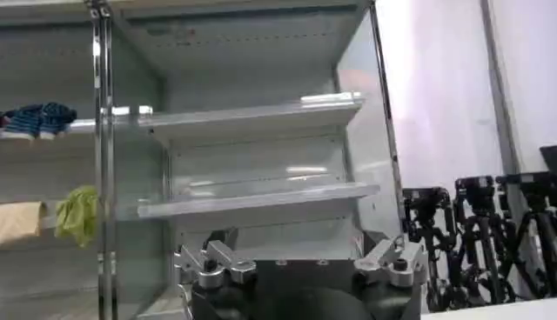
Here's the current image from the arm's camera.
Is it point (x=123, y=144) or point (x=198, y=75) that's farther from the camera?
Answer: point (x=198, y=75)
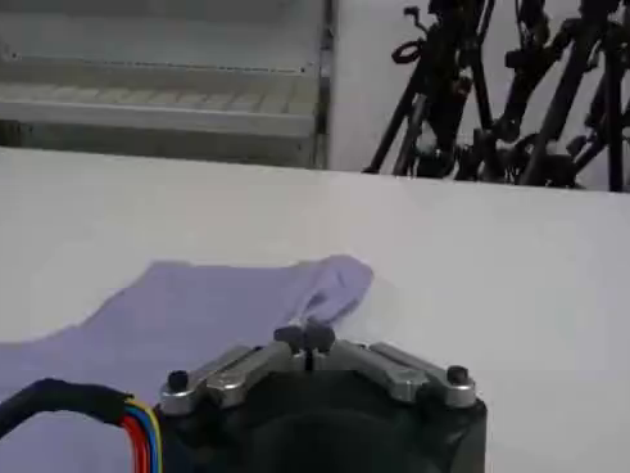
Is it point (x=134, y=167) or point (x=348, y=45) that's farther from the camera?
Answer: point (x=348, y=45)
